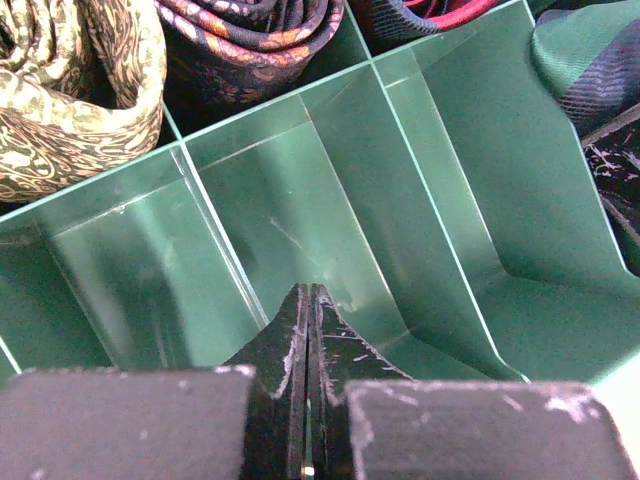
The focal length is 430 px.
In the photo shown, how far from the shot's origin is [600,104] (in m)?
0.152

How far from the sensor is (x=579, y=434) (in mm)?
31

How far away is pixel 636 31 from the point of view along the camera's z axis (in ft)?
0.435

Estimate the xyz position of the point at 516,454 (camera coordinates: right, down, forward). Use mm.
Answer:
(14, 16, 32)

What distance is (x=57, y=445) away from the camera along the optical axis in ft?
0.097

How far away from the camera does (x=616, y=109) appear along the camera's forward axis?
14.4cm

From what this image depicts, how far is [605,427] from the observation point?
0.104 ft

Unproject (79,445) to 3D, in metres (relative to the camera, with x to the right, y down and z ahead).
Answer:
(-0.017, 0.015, 0.030)

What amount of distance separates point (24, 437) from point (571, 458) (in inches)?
1.52

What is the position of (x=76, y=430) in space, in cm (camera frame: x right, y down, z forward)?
(-1.8, 1.4, 3.0)

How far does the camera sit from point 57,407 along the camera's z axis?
1.24 inches

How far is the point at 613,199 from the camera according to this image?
0.546 feet

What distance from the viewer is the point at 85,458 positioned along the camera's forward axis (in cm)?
2.9
